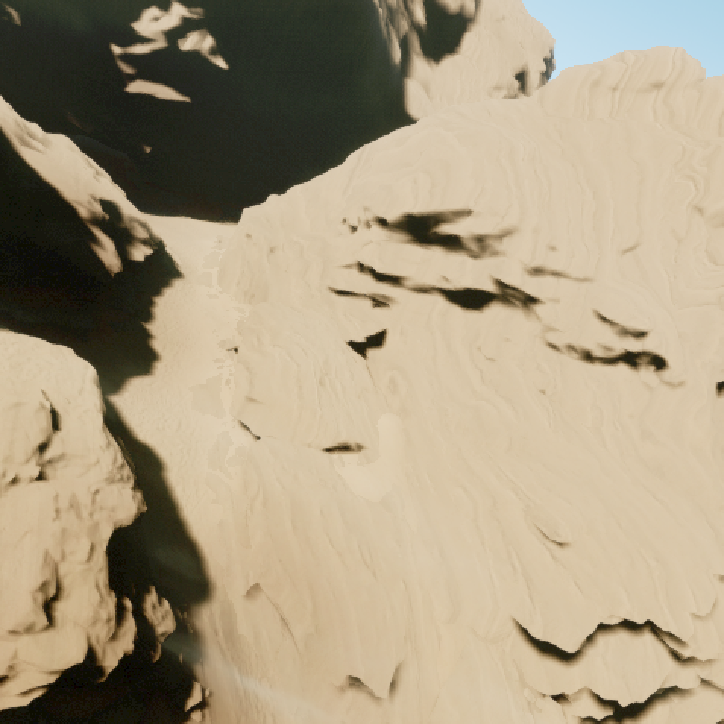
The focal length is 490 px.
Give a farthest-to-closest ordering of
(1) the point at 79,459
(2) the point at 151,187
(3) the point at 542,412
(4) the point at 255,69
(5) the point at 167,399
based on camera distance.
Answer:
(2) the point at 151,187
(4) the point at 255,69
(3) the point at 542,412
(5) the point at 167,399
(1) the point at 79,459

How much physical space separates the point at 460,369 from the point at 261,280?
18.5m

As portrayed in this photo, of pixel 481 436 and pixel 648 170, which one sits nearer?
pixel 481 436

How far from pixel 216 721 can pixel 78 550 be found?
1006 centimetres

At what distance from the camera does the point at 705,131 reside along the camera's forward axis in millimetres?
37566

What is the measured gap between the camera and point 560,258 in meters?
33.7

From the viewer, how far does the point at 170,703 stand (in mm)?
19029

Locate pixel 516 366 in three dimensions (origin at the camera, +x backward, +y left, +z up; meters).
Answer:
(-35.18, -10.97, -0.30)

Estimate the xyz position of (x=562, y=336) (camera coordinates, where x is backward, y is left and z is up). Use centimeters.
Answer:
(-3399, -1369, 180)

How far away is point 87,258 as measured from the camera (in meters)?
30.8

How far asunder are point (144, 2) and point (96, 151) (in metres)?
19.9

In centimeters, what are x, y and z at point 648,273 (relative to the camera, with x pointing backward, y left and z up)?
(-3456, -1983, 614)

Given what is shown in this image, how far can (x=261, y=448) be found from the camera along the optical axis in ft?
95.5

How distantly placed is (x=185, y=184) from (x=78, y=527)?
5876cm

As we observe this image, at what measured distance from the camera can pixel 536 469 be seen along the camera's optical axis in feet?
99.3

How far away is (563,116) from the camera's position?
3883cm

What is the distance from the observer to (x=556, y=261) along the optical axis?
33.7m

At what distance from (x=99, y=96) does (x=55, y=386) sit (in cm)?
4901

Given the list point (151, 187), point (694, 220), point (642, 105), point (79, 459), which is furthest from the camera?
point (151, 187)

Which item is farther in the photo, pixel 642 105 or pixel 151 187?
pixel 151 187

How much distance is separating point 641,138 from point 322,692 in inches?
1638

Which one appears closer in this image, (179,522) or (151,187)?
(179,522)

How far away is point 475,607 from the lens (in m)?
25.8
